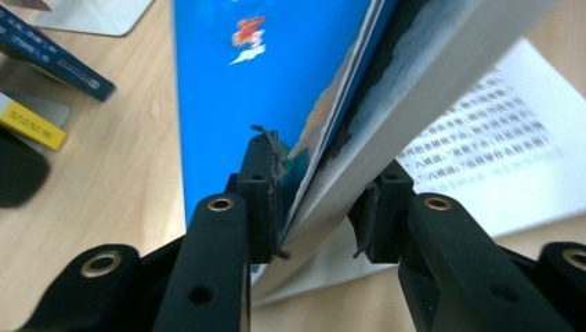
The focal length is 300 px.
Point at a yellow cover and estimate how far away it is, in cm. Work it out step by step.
Pixel: (18, 119)
Endpoints: (22, 134), (34, 114)
Apparent span = √((34 - 22)² + (134 - 114)²) = 23 px
True span ≈ 1.4 cm
Depth = focal length × true span / apparent span = 300 × 1.4 / 23 = 18.3 cm
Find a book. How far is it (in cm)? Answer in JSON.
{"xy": [25, 44], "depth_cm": 16.9}
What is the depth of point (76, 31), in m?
0.27
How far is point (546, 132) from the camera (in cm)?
13.3
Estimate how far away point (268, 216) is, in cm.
8.3
